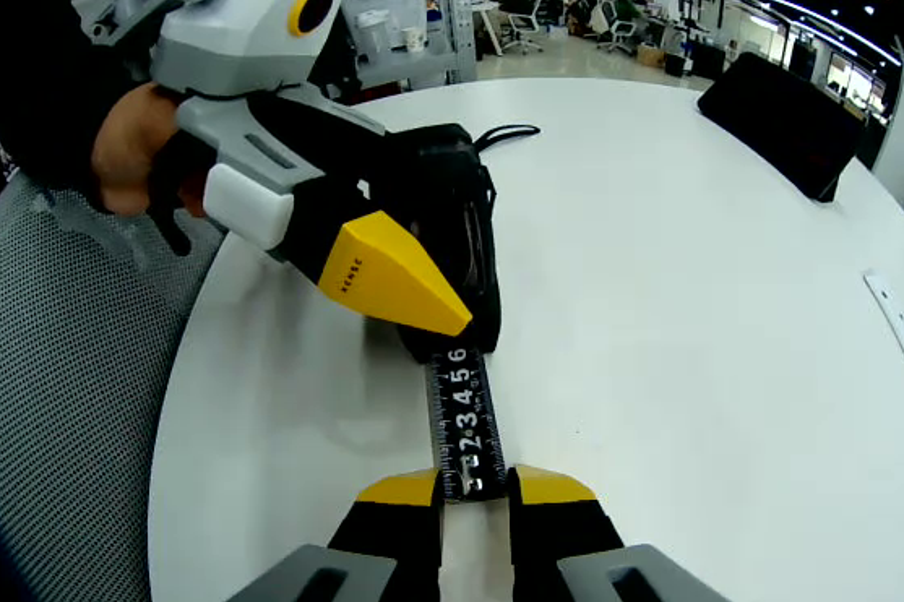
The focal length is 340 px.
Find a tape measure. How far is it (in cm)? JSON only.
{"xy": [464, 432], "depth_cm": 12.0}
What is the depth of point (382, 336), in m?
0.171
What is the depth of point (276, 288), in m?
0.203
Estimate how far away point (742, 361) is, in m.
0.137
